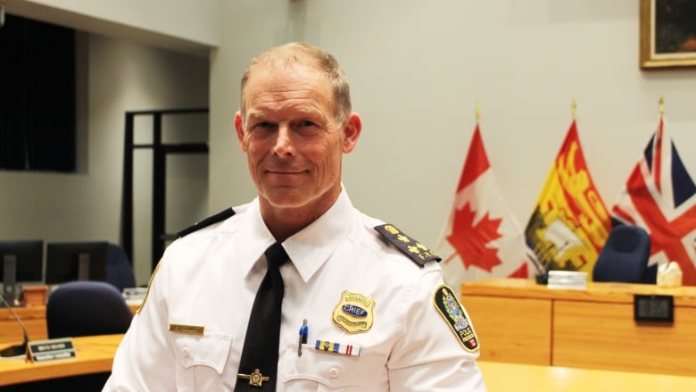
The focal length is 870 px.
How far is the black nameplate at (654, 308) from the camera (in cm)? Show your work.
Opposite edges: (633, 307), (674, 307)
Physical size ≈ 20.7 cm
Size in the image = 674 - 633 = 41 px
Distance = focal length × physical size / size in the image = 870 × 20.7 / 41 = 439.2 cm
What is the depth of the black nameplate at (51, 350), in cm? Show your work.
Opposite edges: (28, 352), (74, 346)
Physical size ≈ 18.7 cm
Size in the image = √((74 - 28)² + (352 - 346)²) = 46 px
Distance = focal length × physical size / size in the image = 870 × 18.7 / 46 = 353.7 cm
